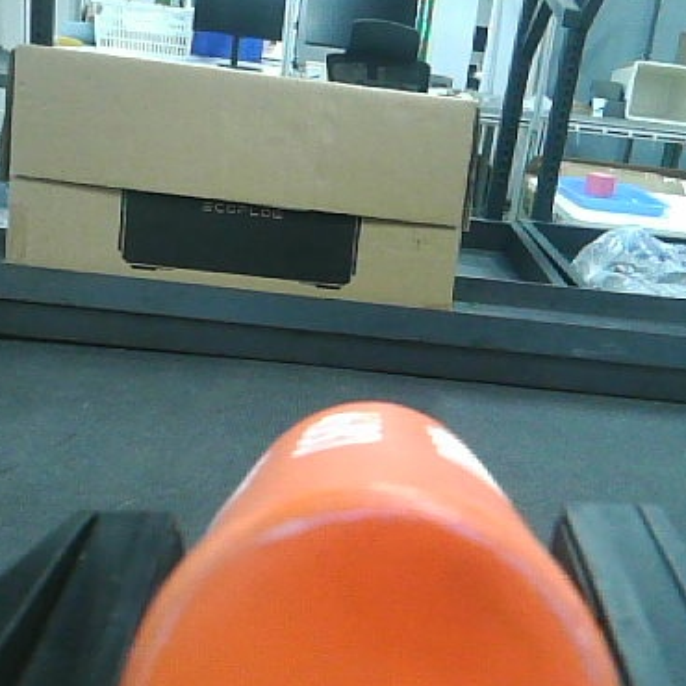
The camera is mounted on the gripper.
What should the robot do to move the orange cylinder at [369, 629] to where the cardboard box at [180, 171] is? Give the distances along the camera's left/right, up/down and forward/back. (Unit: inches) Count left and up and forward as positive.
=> (+6.7, +6.4, +32.4)
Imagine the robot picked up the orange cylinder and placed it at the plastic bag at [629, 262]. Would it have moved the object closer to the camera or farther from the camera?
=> farther
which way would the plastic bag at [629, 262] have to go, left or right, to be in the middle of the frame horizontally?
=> left
